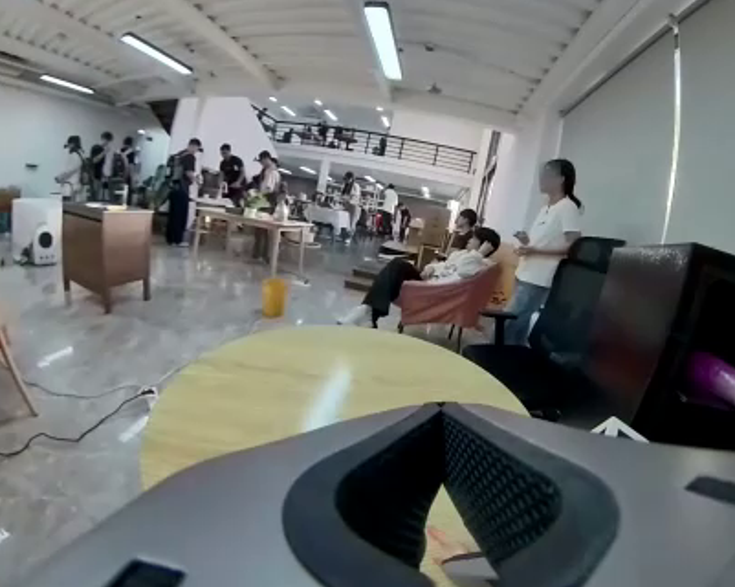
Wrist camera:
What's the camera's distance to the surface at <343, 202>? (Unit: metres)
I'd say 4.579 metres.

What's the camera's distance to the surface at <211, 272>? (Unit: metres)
I'd say 3.218 metres.

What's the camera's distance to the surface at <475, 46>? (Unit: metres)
I'd say 1.939 metres.

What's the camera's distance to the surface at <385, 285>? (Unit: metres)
I'd say 1.966 metres.

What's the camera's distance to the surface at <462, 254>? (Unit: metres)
I'd say 1.981 metres.

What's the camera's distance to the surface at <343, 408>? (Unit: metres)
I'd say 0.430 metres.

